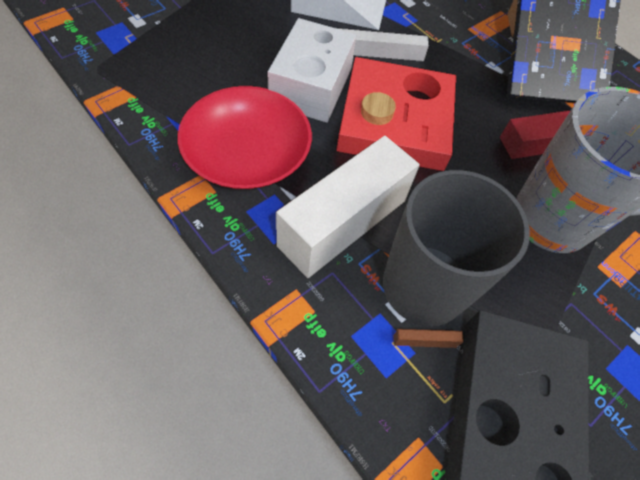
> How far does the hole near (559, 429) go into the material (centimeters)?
0.9
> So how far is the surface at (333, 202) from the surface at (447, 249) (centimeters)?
11.8
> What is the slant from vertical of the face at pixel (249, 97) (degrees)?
38
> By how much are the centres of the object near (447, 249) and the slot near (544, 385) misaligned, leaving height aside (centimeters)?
12.0
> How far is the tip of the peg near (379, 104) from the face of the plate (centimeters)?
1.1
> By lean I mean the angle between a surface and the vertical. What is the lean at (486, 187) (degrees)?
2
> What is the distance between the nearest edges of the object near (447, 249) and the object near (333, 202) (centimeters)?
3.3
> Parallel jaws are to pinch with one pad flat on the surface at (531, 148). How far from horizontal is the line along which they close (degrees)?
0
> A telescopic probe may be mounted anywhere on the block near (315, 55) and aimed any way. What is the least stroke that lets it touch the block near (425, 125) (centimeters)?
0.5
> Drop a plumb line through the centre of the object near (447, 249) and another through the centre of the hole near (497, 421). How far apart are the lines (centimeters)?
12.5
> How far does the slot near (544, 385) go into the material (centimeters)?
0.4
